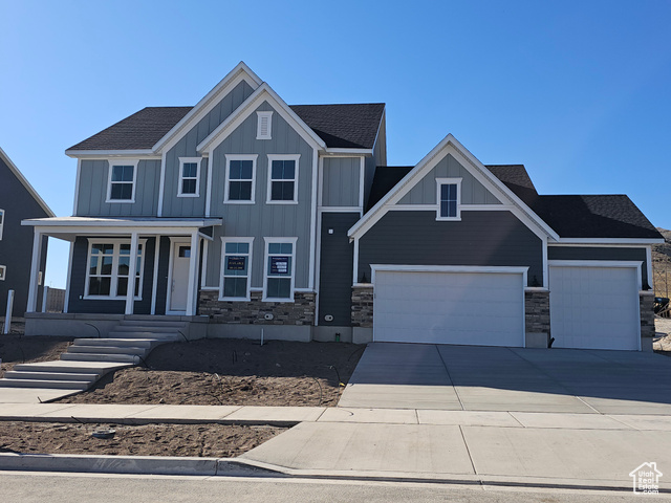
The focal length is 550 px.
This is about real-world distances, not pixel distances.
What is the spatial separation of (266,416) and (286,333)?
8.32 m

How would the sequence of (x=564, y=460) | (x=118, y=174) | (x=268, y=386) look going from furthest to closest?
(x=118, y=174) → (x=268, y=386) → (x=564, y=460)

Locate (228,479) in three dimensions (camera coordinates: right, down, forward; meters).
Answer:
(-1.17, 2.48, 6.02)

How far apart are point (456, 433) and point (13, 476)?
18.0 ft

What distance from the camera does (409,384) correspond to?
37.4 feet

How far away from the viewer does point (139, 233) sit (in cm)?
1680

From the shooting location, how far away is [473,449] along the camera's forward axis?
685 centimetres

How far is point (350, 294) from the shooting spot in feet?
56.8

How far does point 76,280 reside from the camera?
1847 centimetres

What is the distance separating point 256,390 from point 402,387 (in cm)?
292

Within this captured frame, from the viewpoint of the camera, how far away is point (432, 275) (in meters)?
16.8

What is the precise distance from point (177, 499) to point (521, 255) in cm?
1333

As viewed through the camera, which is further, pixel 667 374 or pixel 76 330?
pixel 76 330

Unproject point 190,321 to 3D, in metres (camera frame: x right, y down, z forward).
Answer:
(-4.17, 2.00, 15.90)

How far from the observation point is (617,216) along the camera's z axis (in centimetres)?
1733

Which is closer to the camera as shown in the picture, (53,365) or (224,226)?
(53,365)

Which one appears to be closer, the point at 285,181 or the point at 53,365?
the point at 53,365

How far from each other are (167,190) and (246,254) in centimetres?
358

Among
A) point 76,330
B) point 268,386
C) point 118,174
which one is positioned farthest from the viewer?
point 118,174

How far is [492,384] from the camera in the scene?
11.3 m

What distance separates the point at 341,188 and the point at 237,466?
1248 centimetres

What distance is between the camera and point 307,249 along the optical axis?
56.8 feet

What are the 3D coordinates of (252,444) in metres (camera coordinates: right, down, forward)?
(-1.08, 2.51, 7.18)
